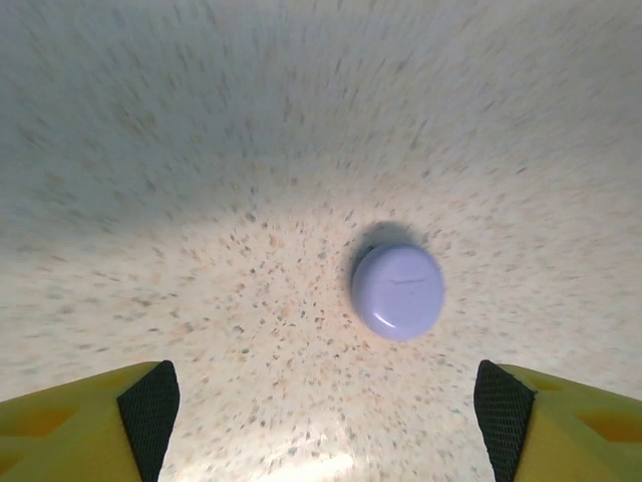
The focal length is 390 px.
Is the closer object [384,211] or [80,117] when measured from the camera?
[80,117]

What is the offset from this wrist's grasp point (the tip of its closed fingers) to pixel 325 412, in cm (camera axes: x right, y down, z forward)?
(0.1, 5.1, 10.0)

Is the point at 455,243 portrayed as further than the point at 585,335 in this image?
No

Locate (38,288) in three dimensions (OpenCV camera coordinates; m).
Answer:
(-0.111, 0.019, 0.152)

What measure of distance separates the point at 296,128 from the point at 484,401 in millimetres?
147

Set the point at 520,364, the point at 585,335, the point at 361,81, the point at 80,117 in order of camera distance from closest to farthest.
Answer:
the point at 80,117, the point at 361,81, the point at 520,364, the point at 585,335

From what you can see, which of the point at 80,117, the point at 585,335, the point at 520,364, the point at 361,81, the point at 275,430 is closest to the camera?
the point at 80,117

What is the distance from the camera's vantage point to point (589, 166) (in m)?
0.271

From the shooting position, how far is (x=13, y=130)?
15.1 cm

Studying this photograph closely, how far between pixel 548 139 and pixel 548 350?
0.139 meters

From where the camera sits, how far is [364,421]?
20.0cm

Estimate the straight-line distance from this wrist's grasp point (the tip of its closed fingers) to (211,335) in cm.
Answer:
9.7

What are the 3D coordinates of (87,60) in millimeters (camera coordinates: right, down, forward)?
(-97, -75, 161)

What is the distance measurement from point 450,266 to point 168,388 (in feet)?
0.571

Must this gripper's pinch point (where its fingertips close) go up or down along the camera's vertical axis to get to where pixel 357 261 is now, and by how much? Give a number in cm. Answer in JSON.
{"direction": "up", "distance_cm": 2.3}

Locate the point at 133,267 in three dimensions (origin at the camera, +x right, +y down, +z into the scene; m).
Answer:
(-0.079, 0.011, 0.165)

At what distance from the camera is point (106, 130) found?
6.41 inches

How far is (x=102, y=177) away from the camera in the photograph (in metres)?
0.162

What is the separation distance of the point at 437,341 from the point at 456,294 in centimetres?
2.9

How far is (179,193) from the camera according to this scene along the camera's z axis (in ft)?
0.565

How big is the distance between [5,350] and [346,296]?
14.4 cm

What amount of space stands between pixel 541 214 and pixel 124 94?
0.247m

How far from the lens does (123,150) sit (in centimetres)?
16.5

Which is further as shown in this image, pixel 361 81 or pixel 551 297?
pixel 551 297

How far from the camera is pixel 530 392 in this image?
7.4cm

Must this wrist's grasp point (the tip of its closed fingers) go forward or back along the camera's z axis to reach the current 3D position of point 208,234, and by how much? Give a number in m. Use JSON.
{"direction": "forward", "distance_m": 0.083}

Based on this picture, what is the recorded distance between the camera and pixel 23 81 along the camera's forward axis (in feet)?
0.501
